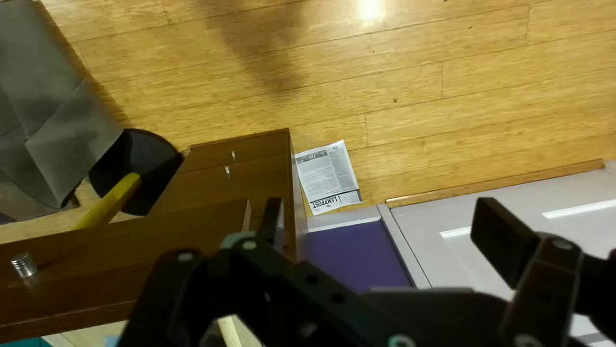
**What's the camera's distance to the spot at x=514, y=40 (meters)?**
1.26 m.

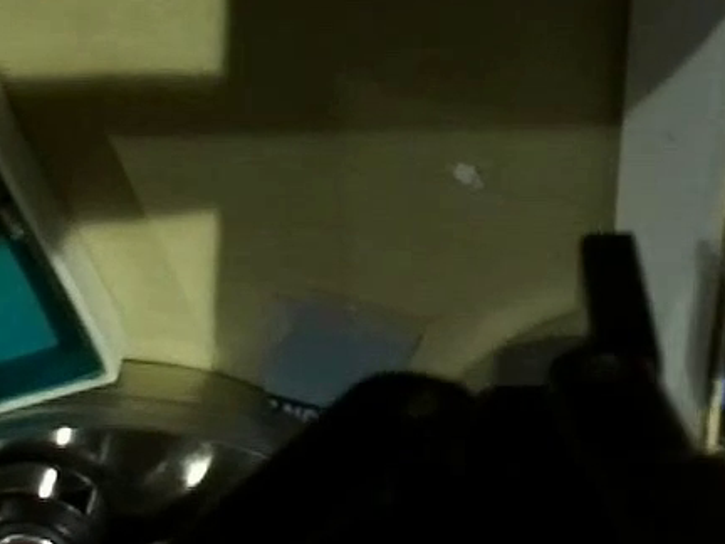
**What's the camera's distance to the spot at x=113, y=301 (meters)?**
0.27 m.

